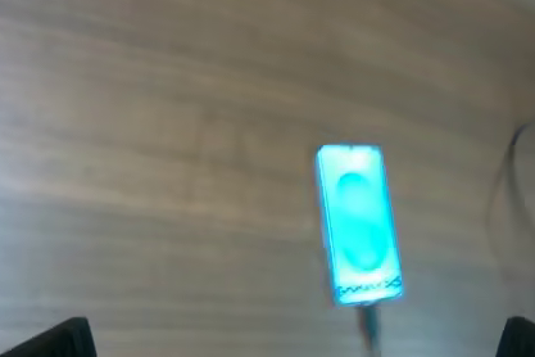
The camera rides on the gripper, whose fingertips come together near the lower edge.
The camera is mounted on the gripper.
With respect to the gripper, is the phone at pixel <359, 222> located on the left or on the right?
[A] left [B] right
B
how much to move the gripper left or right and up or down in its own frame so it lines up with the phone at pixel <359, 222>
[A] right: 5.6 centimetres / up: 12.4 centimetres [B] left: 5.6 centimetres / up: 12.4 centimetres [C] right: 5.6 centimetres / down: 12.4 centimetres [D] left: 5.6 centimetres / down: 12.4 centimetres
C
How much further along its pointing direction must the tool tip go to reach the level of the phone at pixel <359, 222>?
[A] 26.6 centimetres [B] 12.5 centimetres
A
